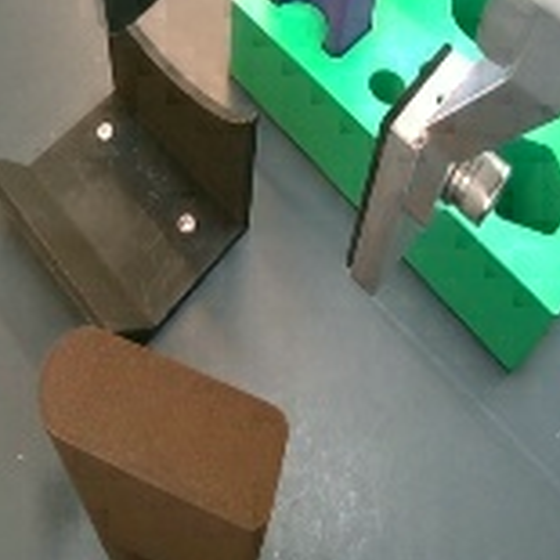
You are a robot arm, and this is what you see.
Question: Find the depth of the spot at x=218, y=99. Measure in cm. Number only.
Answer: 38.2

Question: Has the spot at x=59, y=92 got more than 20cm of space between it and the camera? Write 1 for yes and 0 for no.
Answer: 1

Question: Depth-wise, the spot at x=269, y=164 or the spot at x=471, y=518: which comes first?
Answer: spot at x=471, y=518

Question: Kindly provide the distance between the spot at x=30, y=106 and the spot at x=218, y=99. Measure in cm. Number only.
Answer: 12.9

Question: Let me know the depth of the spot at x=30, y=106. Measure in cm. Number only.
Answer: 36.2

